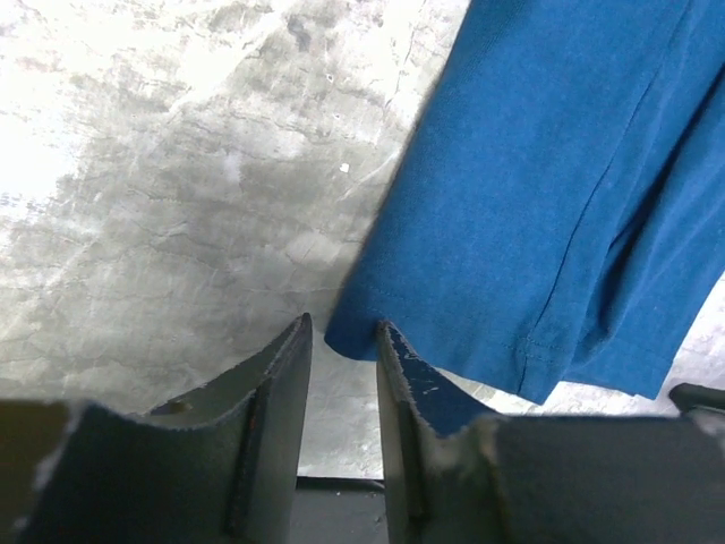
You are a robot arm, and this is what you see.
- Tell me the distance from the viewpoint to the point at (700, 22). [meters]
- 0.176 meters
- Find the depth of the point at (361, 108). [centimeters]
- 13.4 centimeters
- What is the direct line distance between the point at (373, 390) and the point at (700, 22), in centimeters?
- 19.7 centimeters
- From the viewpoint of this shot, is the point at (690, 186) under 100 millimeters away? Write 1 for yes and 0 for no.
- 0
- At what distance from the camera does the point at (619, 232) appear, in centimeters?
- 19.8 centimeters
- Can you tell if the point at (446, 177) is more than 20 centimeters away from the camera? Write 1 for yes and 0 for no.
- 0
